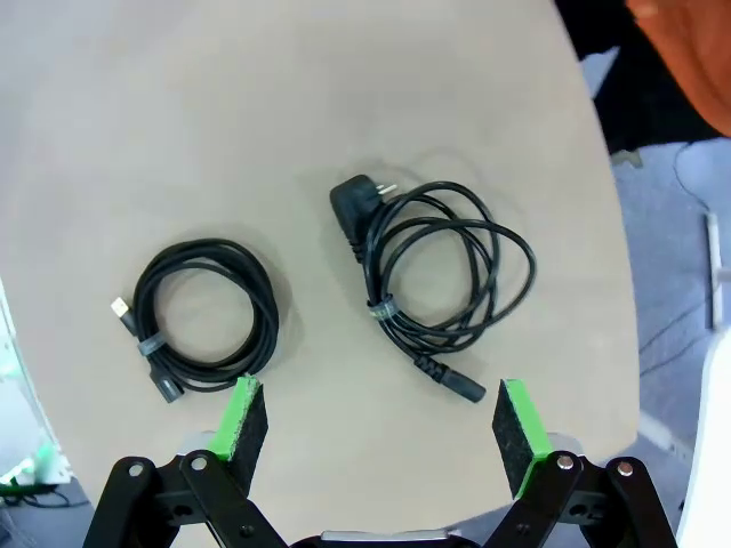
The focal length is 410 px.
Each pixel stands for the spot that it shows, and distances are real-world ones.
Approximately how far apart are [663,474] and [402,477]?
185.8cm

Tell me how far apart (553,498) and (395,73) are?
31.6cm

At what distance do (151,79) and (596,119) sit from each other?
39.8cm

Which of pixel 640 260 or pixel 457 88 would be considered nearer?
pixel 457 88

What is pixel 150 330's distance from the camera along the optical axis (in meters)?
0.30

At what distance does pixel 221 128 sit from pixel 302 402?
0.23m

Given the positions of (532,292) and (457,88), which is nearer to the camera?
(457,88)

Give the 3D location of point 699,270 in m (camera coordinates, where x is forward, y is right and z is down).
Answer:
(1.320, 1.363, -0.058)

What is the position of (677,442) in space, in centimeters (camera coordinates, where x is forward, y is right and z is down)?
(58.2, 58.0, 29.7)

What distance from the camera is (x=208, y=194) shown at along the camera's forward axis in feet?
1.00

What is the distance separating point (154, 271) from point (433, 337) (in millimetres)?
228

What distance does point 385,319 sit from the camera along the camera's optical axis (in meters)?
0.31

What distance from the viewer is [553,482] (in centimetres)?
8.2

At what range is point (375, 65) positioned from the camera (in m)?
0.30

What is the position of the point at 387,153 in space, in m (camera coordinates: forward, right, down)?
(0.314, 0.015, -0.102)

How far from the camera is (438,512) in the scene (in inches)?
14.16

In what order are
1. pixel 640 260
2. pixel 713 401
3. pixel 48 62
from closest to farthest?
1. pixel 48 62
2. pixel 713 401
3. pixel 640 260

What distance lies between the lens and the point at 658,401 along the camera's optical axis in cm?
137.6

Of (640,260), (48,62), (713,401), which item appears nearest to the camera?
(48,62)

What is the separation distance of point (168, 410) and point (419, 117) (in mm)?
328

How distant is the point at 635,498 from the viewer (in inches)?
2.91

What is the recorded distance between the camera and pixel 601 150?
32.7 centimetres

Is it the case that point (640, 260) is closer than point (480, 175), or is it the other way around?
point (480, 175)
